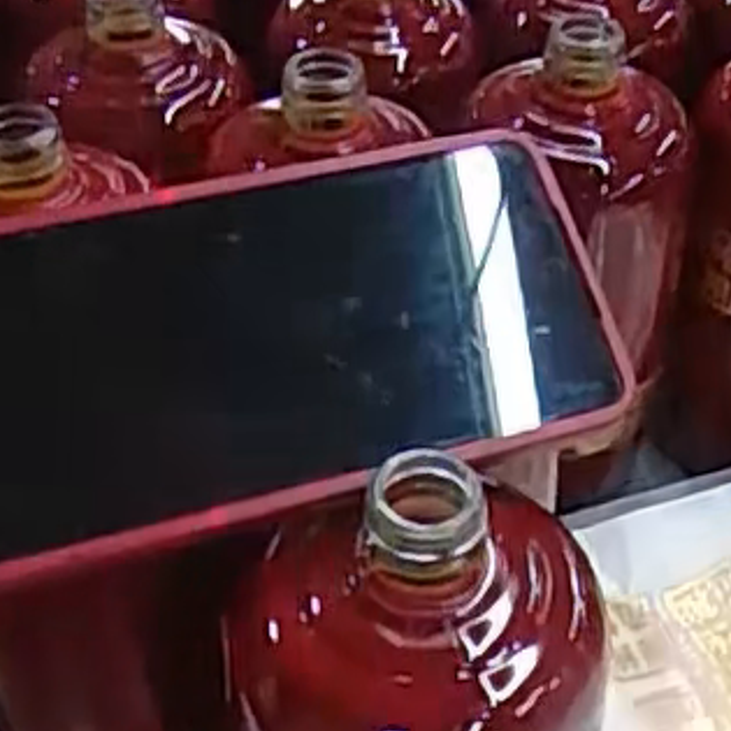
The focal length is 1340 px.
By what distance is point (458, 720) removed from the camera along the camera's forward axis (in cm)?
27.6

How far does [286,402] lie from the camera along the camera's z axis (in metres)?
0.309

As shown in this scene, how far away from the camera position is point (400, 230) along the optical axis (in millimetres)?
317

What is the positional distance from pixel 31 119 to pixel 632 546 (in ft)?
0.839

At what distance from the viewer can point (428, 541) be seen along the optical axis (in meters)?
0.275

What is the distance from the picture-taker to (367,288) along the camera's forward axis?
0.310 m

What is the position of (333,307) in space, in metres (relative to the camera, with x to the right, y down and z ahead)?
(-0.007, -0.013, 0.309)

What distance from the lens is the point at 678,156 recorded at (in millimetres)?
437

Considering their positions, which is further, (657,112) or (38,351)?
(657,112)

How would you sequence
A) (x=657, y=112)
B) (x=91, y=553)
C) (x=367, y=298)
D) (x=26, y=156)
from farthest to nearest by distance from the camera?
(x=657, y=112), (x=26, y=156), (x=367, y=298), (x=91, y=553)

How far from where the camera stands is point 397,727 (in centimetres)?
27.9

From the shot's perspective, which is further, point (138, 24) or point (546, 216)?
point (138, 24)

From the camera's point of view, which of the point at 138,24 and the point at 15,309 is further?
the point at 138,24

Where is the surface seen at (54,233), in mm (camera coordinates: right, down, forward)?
(-72, -31, 312)

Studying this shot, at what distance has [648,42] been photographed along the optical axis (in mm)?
504

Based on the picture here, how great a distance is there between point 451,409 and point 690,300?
0.210 meters

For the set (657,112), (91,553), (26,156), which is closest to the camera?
(91,553)

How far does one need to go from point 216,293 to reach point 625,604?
0.738 feet

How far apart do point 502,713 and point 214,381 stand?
0.098 metres

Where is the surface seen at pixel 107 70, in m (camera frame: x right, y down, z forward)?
(-0.088, -0.100, 0.453)

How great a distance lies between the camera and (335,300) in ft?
1.015

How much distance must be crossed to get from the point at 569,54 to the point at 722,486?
175 millimetres

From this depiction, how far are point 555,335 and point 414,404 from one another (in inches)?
1.63
